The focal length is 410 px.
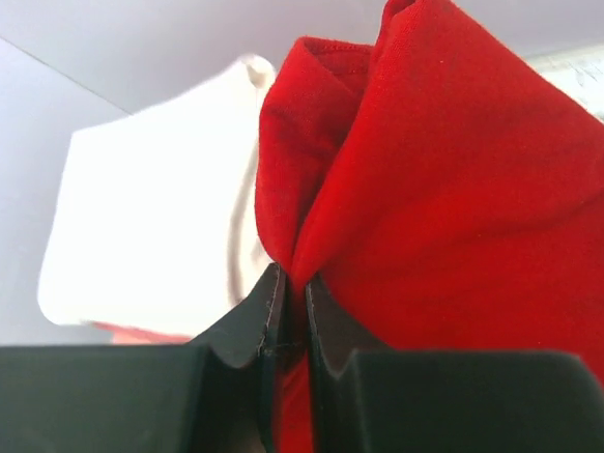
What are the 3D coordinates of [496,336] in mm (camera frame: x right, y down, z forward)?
(73, 41, 152)

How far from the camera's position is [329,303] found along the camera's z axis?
0.342 ft

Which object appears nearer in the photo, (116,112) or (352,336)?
(352,336)

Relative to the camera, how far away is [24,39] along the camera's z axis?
0.452 meters

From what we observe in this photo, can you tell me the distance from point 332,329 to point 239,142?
23.0 centimetres

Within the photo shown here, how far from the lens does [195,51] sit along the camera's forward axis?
413mm

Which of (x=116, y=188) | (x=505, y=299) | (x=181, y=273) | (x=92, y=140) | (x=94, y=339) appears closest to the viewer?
(x=505, y=299)

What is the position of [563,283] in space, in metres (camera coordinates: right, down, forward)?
(0.098, 0.021, 0.153)

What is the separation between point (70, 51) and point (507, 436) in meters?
0.557

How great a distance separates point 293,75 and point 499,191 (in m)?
0.083

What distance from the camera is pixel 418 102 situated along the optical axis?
0.123 meters

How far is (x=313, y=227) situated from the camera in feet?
0.400

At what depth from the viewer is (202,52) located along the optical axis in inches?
16.24

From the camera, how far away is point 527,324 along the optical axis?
0.153m

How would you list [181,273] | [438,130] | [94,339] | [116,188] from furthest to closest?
[94,339], [116,188], [181,273], [438,130]

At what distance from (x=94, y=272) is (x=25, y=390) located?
13.53 inches

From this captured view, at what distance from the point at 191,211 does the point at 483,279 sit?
21.2 centimetres

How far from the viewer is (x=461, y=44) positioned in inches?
4.85

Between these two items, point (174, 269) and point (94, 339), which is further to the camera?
point (94, 339)

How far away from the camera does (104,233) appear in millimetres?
349

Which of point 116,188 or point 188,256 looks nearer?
point 188,256

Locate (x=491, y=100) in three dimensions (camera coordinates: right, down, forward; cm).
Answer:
(6.2, -4.1, 13.3)

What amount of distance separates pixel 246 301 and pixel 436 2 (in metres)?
0.101
